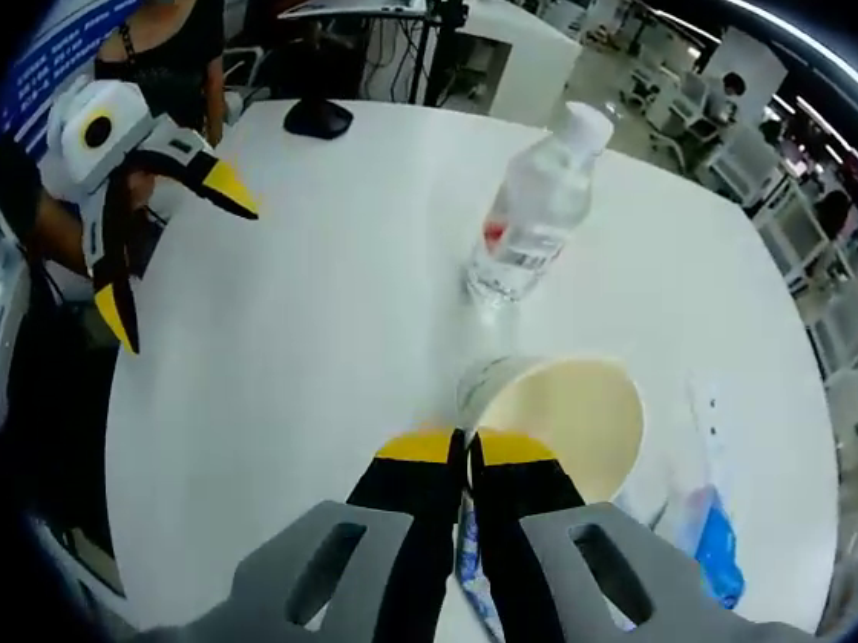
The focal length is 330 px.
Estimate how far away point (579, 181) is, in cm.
18.2
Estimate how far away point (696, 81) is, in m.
1.942
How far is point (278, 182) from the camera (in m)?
0.310
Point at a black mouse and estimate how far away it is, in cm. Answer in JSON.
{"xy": [313, 117], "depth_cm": 34.9}
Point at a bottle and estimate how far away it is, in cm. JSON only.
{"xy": [541, 202], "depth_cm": 19.5}
